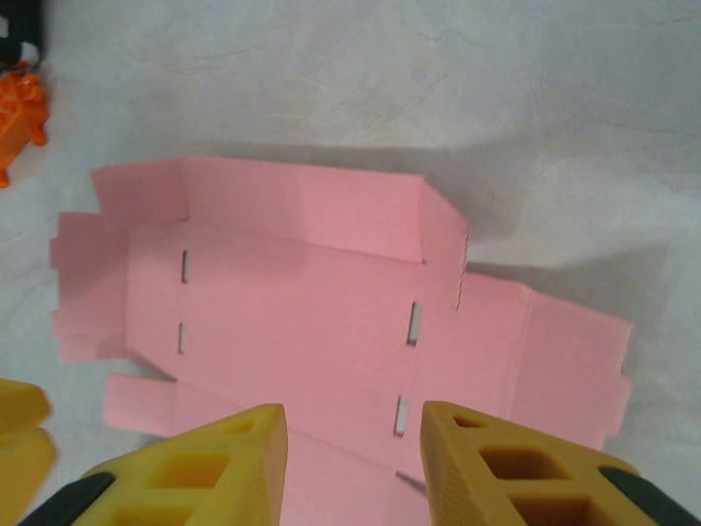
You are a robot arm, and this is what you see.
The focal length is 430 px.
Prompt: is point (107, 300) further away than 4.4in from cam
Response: Yes.

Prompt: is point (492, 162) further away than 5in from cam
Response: Yes.

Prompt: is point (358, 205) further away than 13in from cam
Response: No.

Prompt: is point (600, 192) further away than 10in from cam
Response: No.

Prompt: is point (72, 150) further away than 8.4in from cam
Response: Yes.

